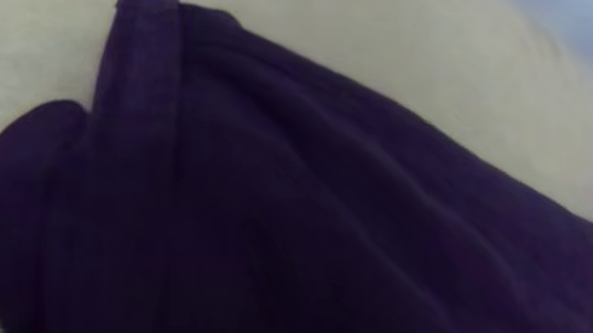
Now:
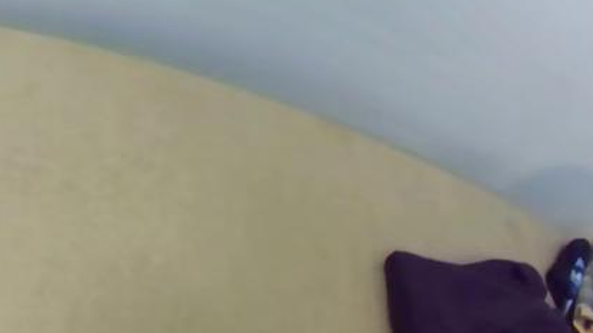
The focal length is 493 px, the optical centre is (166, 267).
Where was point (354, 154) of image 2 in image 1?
[568, 74]
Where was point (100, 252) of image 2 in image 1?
hidden
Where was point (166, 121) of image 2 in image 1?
out of view
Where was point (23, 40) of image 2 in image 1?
out of view
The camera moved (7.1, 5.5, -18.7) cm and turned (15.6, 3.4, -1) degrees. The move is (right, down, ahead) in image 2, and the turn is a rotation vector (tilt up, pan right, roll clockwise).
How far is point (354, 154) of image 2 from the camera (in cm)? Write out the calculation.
Same point in image 1: (568, 74)
Lens distortion: too large to triangulate
Depth by eye: about 45.7 cm
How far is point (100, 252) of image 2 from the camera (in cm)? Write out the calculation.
Same point in image 1: hidden, so can't triangulate
Depth by eye: about 32.3 cm
